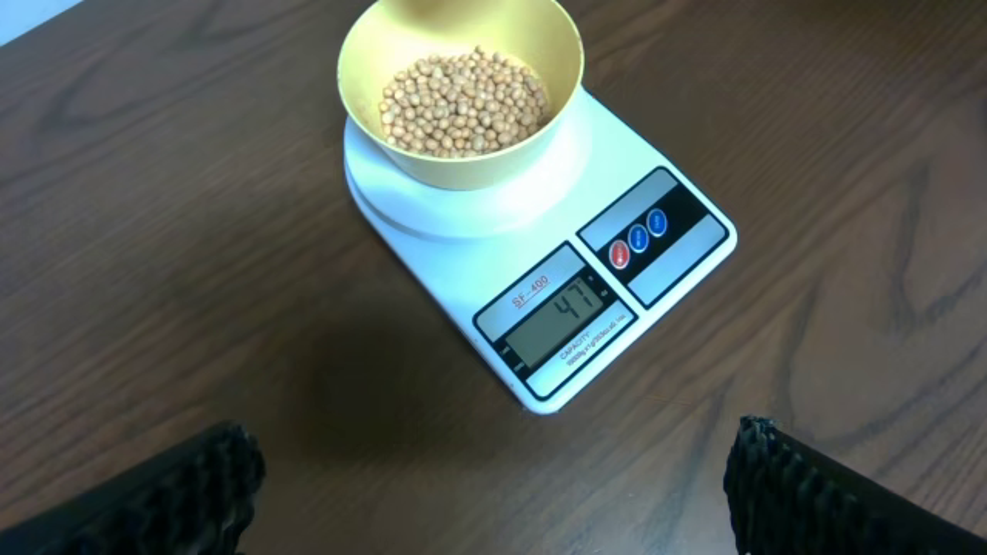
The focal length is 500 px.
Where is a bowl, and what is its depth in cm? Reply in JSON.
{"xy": [406, 30], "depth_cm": 27.1}
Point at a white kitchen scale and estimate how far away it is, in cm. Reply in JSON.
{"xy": [557, 256], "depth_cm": 26.6}
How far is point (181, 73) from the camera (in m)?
0.36
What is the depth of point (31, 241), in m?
0.31
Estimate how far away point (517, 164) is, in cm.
23.7
